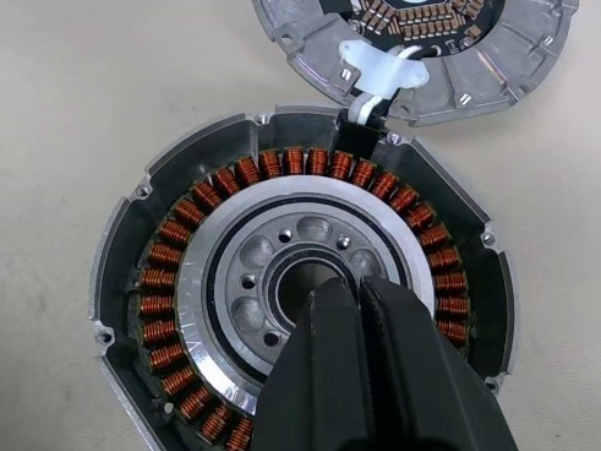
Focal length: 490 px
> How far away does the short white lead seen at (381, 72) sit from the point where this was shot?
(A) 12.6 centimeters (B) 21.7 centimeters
A
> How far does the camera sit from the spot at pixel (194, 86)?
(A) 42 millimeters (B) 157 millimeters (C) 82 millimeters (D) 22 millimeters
B
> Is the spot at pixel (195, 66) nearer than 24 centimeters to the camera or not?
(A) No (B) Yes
B
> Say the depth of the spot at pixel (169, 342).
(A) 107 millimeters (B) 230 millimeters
A
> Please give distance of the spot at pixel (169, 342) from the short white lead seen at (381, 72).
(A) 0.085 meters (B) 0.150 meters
A
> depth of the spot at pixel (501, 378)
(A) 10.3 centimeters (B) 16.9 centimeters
A
